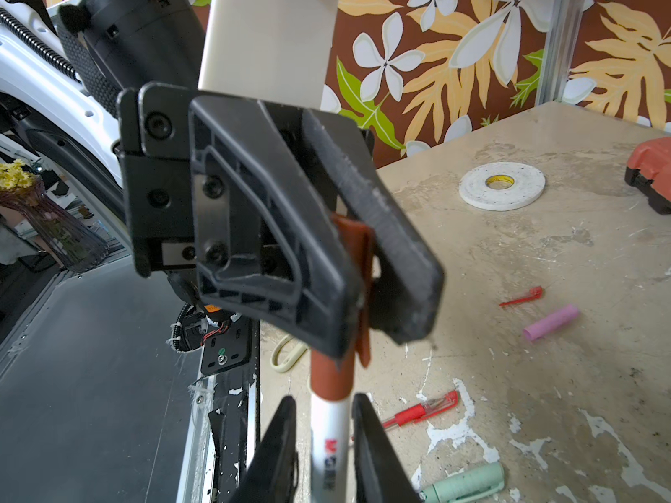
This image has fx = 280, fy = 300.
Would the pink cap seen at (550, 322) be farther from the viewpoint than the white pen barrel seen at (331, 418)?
Yes.
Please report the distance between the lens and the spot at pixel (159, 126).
8.7 cm or so.
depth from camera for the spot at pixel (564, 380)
That's 28.2 cm.
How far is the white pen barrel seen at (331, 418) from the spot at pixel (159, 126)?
~9.4 cm
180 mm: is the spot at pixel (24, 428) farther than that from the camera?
Yes.
